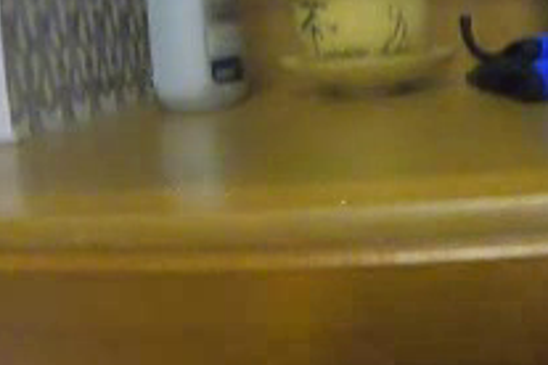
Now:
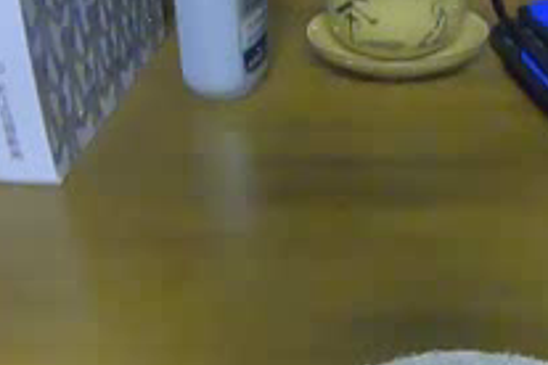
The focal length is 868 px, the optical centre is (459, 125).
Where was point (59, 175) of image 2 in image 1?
[18, 137]
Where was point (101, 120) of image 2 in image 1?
[71, 119]
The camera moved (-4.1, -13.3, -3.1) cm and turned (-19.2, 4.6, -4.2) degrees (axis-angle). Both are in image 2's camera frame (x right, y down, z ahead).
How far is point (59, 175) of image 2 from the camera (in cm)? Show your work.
Match in image 1: (18, 137)
Lens distortion: too large to triangulate
Estimated depth ≈ 31.6 cm
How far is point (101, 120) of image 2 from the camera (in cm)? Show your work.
Match in image 1: (71, 119)
Lens distortion: too large to triangulate
Estimated depth ≈ 36.3 cm
